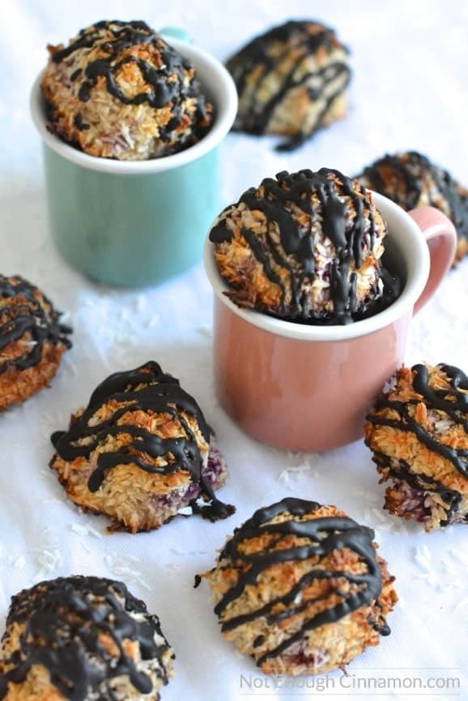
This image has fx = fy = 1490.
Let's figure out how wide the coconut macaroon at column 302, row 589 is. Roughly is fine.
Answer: Something like 5cm.
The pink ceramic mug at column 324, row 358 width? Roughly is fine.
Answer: About 7cm.
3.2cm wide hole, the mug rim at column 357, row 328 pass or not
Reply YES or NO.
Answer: NO
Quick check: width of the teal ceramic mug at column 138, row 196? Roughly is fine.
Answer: My estimate is 8cm.
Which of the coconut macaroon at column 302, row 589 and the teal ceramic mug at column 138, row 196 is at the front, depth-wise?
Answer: The coconut macaroon, by the look of it.
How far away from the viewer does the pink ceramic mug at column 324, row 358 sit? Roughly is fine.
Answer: About 43cm from the camera.
